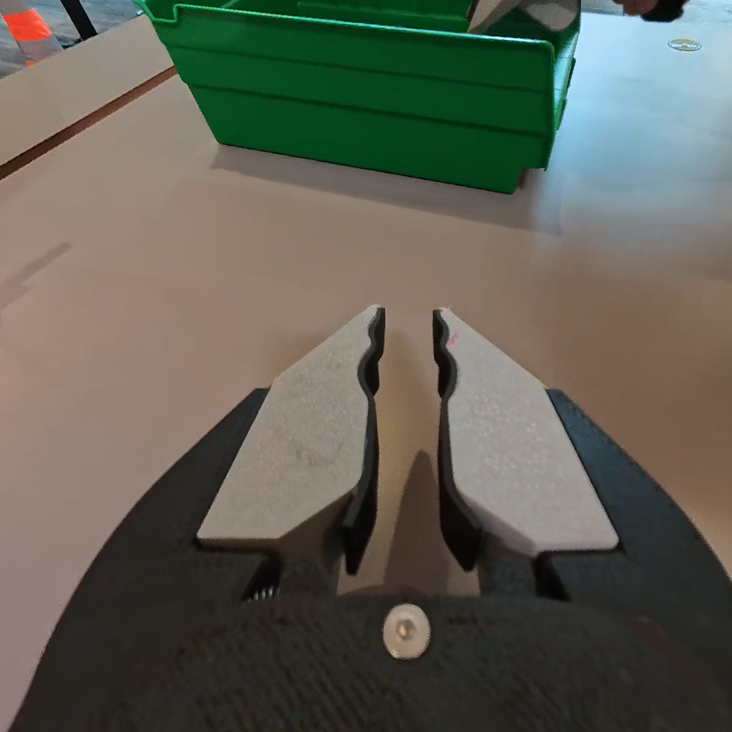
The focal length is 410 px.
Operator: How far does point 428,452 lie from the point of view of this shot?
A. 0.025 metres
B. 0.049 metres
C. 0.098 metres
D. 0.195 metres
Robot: D
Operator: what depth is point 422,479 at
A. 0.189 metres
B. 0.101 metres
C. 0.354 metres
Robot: A
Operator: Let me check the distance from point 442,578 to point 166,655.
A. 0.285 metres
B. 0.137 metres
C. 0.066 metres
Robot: B
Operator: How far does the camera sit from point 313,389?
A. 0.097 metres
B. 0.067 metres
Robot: A
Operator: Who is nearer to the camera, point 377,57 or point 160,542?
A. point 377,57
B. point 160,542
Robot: B
